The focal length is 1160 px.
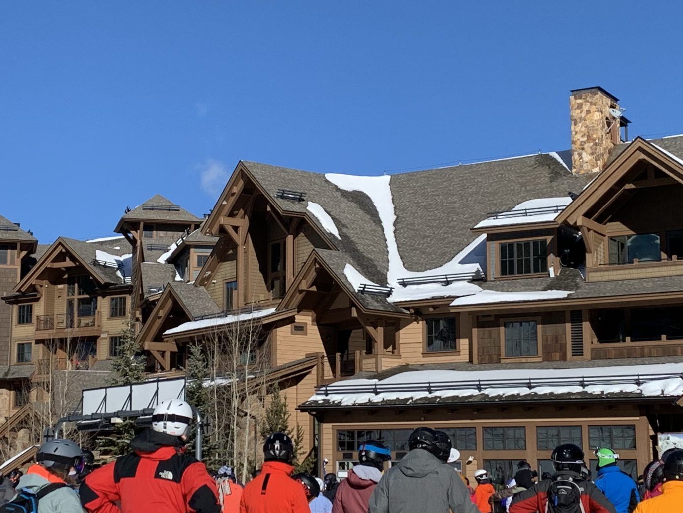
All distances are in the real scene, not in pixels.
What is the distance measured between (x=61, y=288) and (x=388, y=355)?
21.9 metres

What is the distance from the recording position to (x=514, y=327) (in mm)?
32186

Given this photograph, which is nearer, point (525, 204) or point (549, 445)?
point (549, 445)

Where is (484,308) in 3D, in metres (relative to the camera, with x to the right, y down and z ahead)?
(3.90, 1.42, 31.89)

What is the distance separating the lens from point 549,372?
2967cm

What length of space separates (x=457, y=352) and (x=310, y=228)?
6154 mm

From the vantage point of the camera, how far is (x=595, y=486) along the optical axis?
9.87 metres

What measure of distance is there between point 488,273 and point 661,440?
8.65 m

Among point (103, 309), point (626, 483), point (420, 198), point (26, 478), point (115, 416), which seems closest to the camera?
point (26, 478)

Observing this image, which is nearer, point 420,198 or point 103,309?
point 420,198

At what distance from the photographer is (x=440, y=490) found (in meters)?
8.92

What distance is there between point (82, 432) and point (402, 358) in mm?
9872

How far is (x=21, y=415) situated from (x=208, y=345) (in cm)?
1456

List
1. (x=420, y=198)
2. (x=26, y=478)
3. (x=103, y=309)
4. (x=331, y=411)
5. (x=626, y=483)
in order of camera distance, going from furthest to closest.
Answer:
(x=103, y=309)
(x=420, y=198)
(x=331, y=411)
(x=626, y=483)
(x=26, y=478)

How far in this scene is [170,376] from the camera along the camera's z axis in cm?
3672

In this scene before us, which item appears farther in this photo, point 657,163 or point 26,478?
point 657,163

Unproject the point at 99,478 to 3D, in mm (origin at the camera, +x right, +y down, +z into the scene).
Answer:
(-1696, 1555, 8110)

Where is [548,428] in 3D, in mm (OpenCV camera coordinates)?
(5065, 4212, 28649)

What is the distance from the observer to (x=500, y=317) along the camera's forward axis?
106 feet

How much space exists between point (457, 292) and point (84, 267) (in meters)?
21.5

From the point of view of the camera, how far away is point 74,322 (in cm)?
4991

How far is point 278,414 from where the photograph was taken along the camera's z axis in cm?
3320

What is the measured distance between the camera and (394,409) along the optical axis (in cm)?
3107
